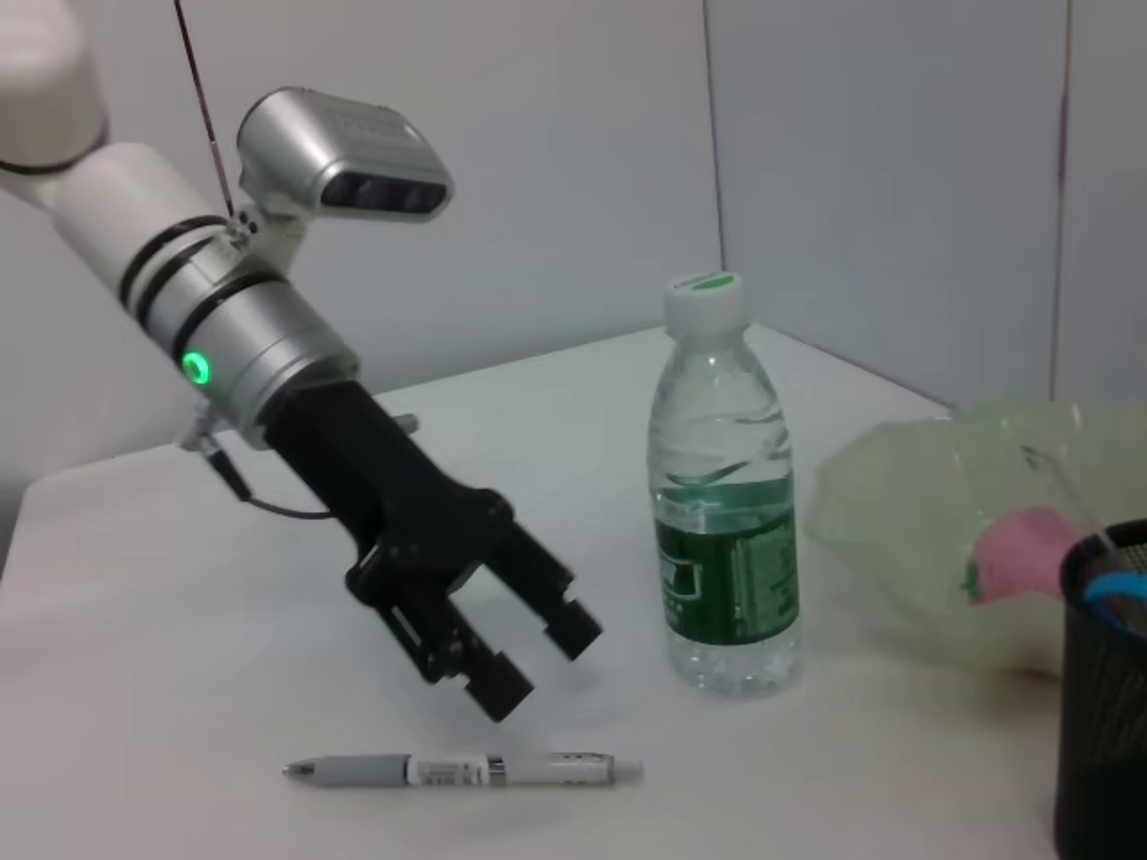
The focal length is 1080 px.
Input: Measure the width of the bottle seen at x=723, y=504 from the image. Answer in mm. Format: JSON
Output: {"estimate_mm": 57}
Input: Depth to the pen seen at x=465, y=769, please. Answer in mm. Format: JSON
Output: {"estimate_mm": 436}
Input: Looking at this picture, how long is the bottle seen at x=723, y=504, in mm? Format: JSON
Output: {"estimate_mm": 179}
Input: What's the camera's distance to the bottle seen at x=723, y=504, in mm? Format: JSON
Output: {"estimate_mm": 428}
